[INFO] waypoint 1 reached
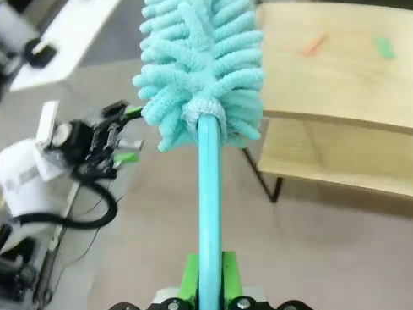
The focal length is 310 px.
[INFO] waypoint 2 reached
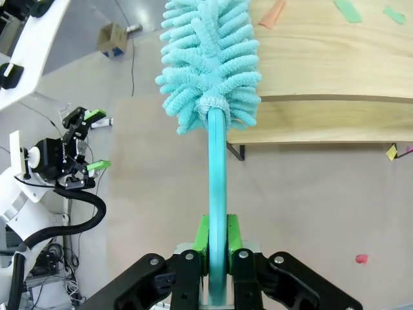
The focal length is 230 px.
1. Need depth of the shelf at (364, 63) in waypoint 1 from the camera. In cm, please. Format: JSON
{"result_cm": 32}
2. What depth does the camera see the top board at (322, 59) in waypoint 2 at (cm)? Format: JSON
{"result_cm": 20}
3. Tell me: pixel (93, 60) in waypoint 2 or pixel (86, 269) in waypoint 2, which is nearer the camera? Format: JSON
{"result": "pixel (86, 269) in waypoint 2"}
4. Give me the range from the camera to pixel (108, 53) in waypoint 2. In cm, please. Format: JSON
{"result_cm": 187}
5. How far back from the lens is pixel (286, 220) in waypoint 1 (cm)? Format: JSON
{"result_cm": 61}
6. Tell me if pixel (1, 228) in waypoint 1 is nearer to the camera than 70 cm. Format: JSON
{"result": true}
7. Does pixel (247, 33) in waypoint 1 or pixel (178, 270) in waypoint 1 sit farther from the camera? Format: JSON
{"result": "pixel (178, 270) in waypoint 1"}
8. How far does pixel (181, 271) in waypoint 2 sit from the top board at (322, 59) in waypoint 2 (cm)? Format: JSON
{"result_cm": 22}
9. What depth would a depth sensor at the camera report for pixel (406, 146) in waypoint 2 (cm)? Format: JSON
{"result_cm": 43}
